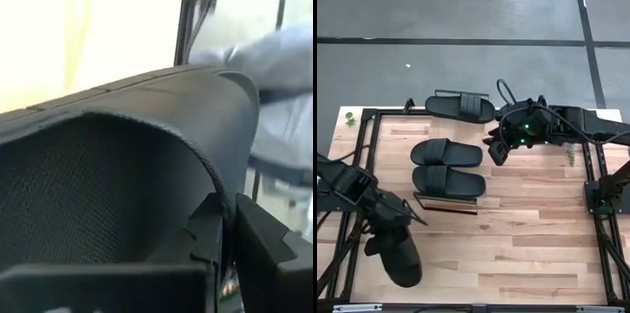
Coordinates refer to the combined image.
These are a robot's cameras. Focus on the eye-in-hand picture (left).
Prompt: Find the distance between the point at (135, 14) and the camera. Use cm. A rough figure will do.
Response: 32 cm.

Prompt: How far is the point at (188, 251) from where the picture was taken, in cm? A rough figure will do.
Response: 6 cm.

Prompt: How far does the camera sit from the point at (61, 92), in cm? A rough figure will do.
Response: 29 cm.

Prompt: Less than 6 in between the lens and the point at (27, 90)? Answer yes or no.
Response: No.

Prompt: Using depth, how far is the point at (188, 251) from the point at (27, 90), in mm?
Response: 256 mm.

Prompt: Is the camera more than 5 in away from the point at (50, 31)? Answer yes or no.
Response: Yes.

